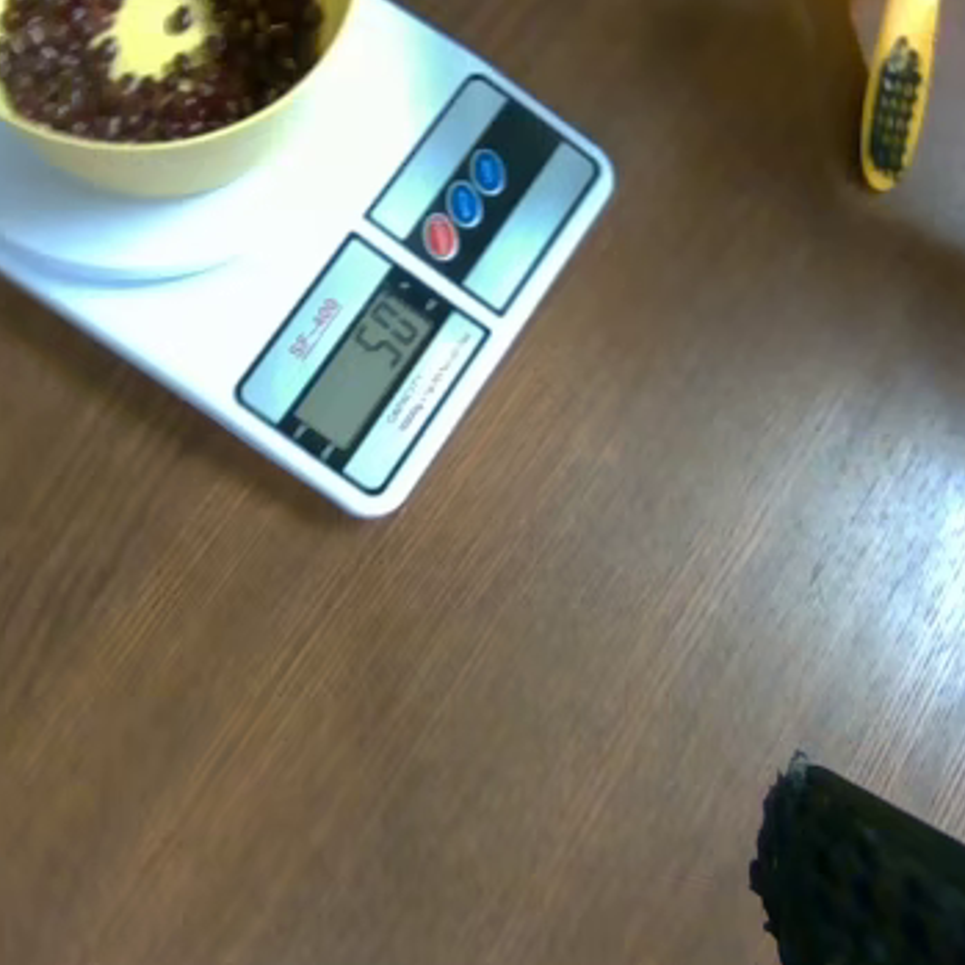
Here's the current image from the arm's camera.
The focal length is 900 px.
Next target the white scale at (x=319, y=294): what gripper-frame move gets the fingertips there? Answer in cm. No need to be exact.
left 1 centimetre, up 0 centimetres and forward 21 centimetres
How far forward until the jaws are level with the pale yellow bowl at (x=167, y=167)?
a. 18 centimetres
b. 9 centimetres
a
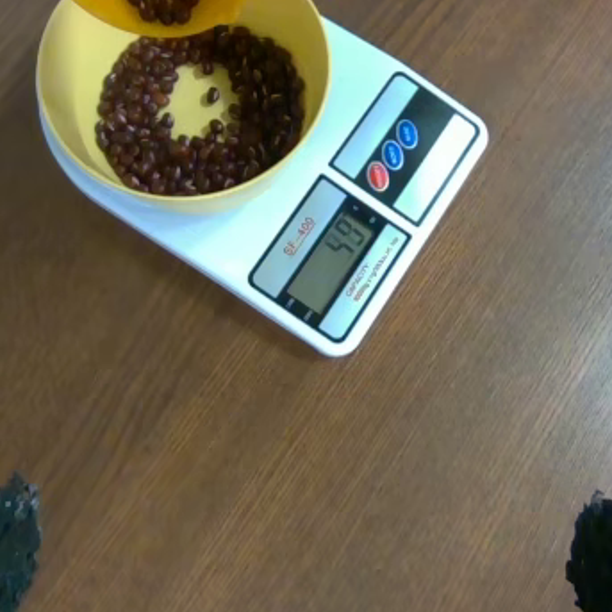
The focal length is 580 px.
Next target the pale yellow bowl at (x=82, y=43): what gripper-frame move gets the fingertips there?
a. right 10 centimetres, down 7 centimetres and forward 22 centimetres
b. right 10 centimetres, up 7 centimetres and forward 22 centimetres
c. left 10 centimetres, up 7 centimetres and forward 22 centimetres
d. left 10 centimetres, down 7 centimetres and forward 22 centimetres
c
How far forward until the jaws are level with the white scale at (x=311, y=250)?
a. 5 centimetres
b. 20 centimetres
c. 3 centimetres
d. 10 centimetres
b
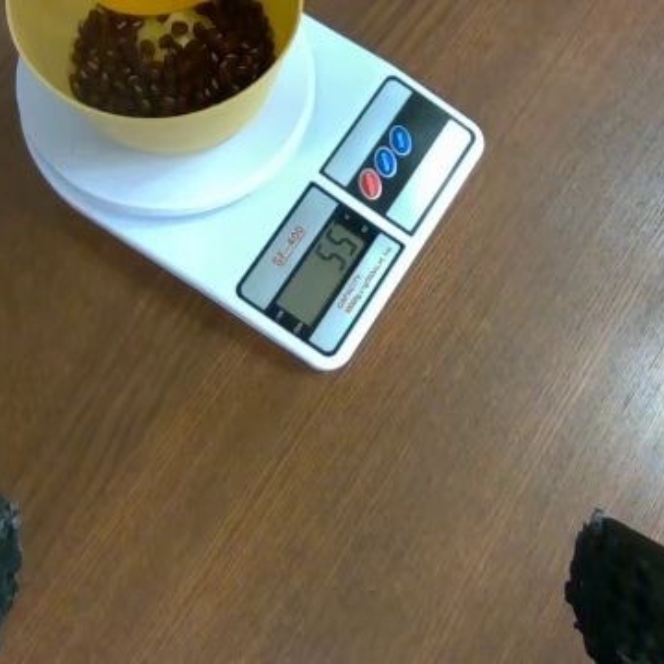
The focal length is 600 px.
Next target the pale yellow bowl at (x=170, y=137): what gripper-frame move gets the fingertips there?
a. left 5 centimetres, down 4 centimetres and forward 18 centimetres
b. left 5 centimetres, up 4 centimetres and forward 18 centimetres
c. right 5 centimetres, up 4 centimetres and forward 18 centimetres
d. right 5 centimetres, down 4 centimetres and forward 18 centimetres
b
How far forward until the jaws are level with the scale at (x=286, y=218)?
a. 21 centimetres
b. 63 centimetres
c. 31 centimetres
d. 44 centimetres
a
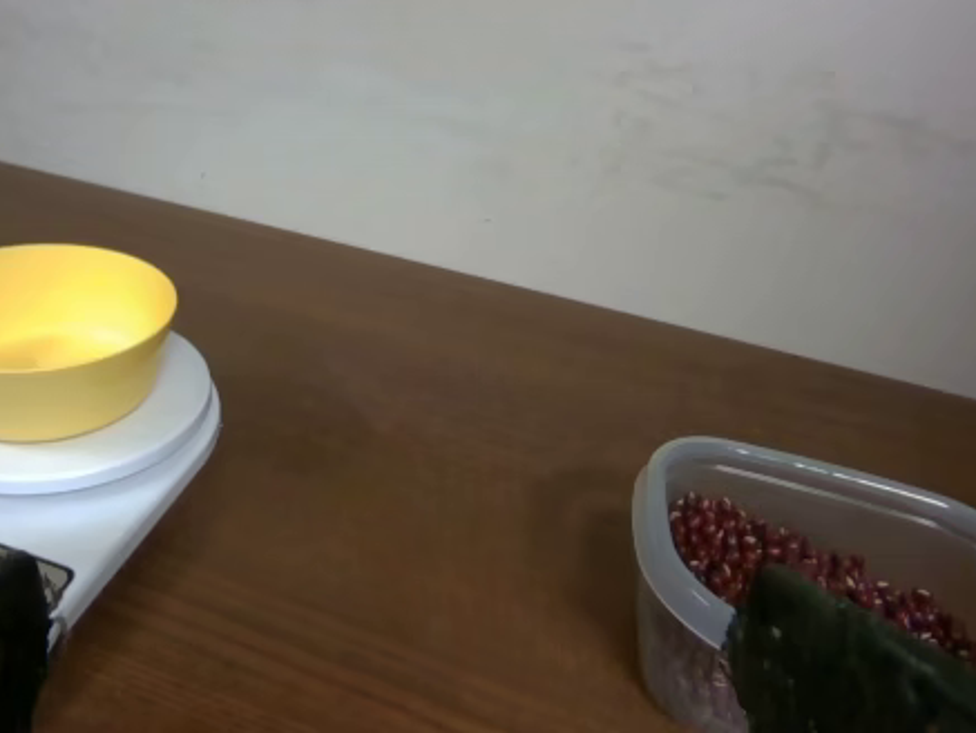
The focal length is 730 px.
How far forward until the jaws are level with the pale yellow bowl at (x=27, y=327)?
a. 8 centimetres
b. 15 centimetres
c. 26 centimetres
c
